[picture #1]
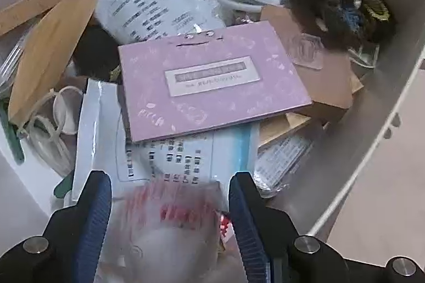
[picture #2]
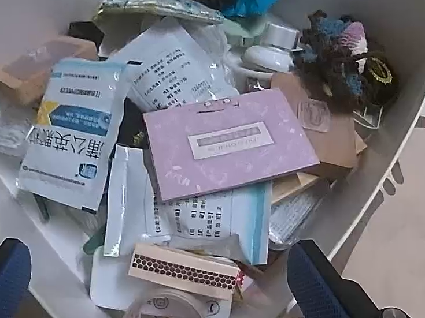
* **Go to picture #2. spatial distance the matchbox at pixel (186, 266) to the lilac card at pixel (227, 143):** 7.6 cm.
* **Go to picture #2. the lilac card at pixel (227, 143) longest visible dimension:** 9.3 cm.
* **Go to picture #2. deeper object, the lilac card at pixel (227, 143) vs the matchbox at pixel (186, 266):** The lilac card.
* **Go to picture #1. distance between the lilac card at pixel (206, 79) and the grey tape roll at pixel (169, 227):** 7.9 cm.
